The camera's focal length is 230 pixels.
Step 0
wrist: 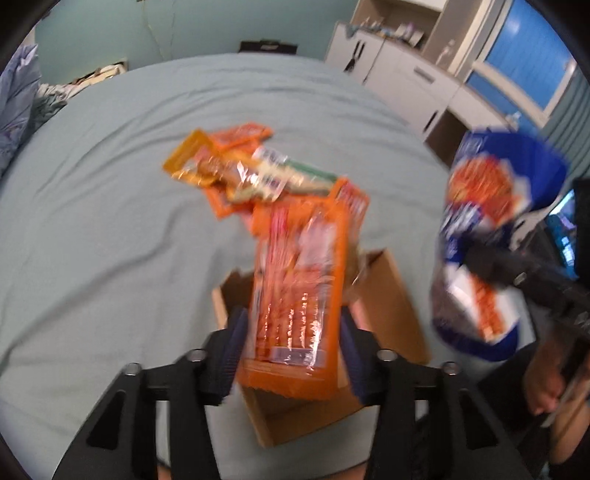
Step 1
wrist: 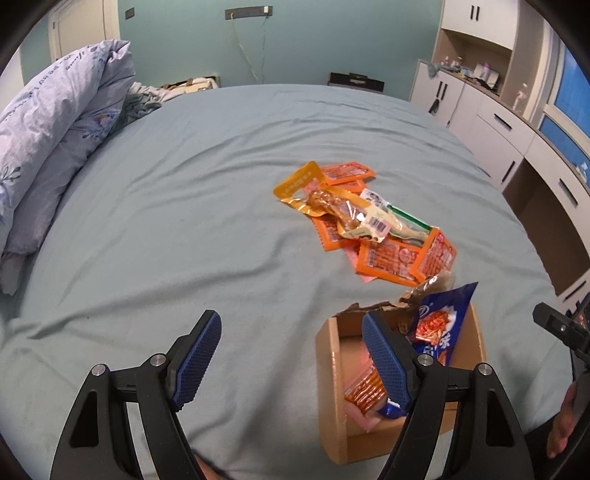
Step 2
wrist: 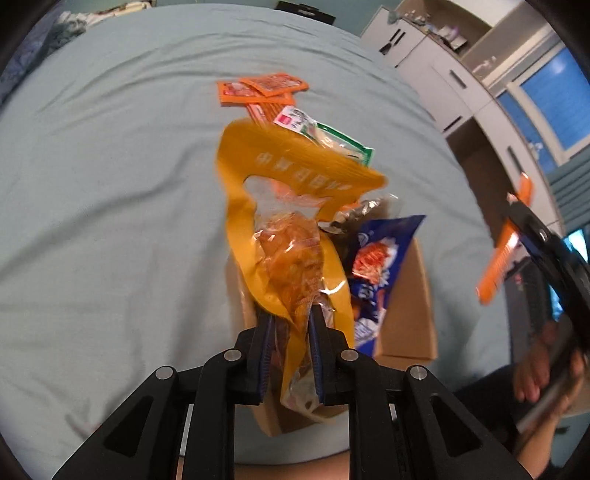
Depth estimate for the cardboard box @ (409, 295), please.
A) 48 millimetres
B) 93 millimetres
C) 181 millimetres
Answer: C
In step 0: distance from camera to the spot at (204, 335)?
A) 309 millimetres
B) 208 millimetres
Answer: B
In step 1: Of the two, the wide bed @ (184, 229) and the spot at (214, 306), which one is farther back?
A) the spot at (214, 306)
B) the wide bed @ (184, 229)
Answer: B
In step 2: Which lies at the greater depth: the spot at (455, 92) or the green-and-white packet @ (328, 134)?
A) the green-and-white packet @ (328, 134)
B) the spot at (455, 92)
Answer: B
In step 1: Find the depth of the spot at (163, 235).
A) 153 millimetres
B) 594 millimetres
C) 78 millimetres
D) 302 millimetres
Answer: D
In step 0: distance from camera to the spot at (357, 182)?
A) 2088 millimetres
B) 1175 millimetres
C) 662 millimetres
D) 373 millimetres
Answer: D
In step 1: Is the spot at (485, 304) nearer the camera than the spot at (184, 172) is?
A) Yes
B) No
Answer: A
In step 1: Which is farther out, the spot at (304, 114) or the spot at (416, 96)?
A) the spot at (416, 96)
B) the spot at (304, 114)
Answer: A
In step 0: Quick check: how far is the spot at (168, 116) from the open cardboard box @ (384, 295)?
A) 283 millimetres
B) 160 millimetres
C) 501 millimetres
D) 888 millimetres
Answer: C
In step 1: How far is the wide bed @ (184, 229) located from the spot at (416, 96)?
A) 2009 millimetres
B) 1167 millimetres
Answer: A
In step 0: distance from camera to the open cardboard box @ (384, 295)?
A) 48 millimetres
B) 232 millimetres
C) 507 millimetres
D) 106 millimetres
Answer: B
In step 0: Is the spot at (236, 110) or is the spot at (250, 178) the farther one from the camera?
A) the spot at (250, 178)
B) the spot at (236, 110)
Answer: B
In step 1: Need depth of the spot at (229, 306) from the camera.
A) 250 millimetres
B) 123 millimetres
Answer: A
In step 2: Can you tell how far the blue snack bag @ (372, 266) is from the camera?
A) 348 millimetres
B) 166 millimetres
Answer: B
